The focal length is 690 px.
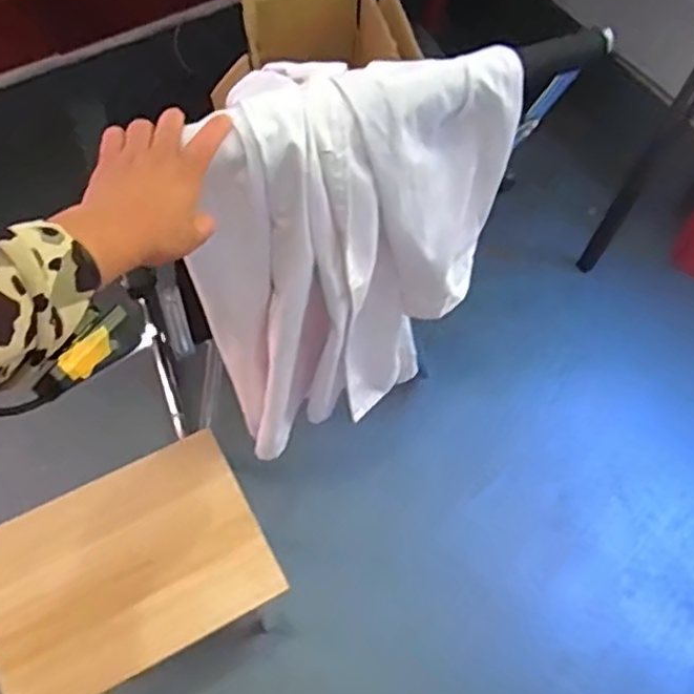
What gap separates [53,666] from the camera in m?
0.77

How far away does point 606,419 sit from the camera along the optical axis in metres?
1.47

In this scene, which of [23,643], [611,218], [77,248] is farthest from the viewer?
[611,218]

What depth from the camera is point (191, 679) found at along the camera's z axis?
3.831 ft

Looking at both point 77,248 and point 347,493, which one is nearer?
point 77,248

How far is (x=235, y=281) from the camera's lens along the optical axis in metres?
0.68

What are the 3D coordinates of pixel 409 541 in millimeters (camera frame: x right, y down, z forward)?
(117, 364, 1301)

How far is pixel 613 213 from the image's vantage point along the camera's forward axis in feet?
4.87

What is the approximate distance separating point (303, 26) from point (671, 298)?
3.821 ft

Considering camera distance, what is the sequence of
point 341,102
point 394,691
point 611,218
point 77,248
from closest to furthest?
1. point 77,248
2. point 341,102
3. point 394,691
4. point 611,218

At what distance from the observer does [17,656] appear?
77.1cm

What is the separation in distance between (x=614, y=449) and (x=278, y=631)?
2.469ft

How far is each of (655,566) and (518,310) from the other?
0.58 m

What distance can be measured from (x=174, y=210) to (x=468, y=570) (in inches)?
39.78

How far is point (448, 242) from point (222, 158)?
0.28 meters

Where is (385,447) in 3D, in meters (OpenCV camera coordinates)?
(0.075, 0.197, 1.356)

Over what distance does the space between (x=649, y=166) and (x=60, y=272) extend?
1.32 meters

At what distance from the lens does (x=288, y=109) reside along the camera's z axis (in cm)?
55.9

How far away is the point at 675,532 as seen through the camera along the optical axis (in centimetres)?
132.2

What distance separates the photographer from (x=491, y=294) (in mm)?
1554

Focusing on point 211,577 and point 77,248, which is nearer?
point 77,248

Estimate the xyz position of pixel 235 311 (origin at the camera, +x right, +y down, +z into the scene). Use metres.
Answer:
(-0.116, -0.037, 0.715)
